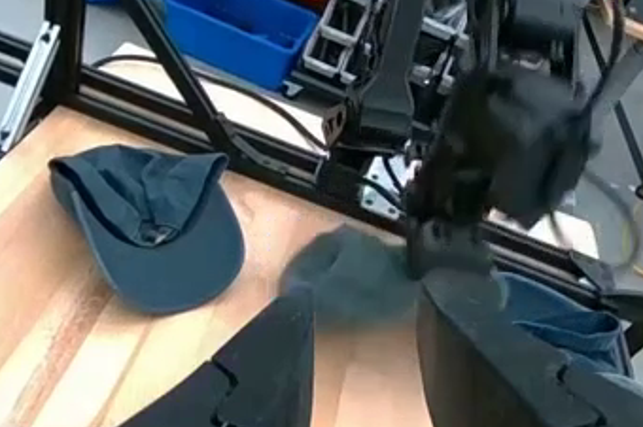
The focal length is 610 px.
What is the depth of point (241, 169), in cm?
75.4
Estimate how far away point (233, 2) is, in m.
2.655
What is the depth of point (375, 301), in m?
0.634
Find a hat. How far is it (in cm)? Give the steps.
Position in the image: (142, 199)
Edges: (88, 239), (231, 210)
Size in pixels = sqrt((231 - 88)^2 + (239 - 210)^2) = 146 px
True size ≈ 15.1 cm
Depth = focal length * true size / size in pixels = 610 * 15.1 / 146 = 63.1 cm
